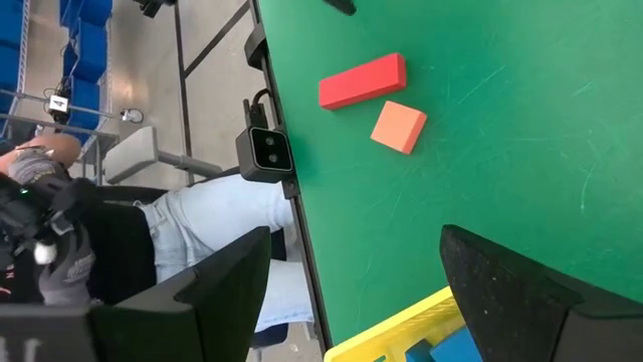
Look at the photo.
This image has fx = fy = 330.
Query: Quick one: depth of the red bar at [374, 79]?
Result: Estimated at 25.8 centimeters.
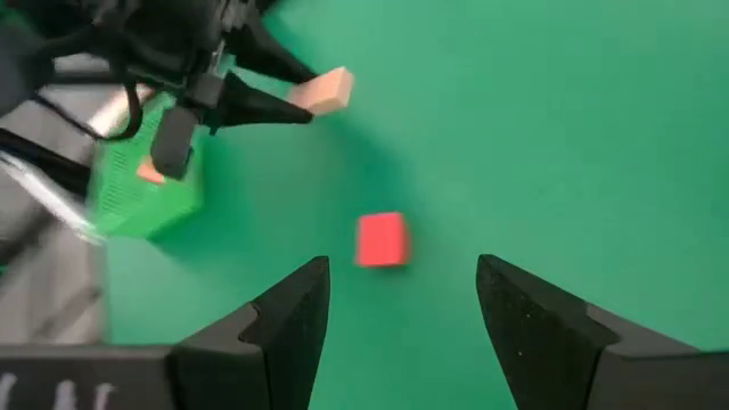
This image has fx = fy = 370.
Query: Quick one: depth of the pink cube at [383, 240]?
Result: Estimated at 25.9 centimeters.
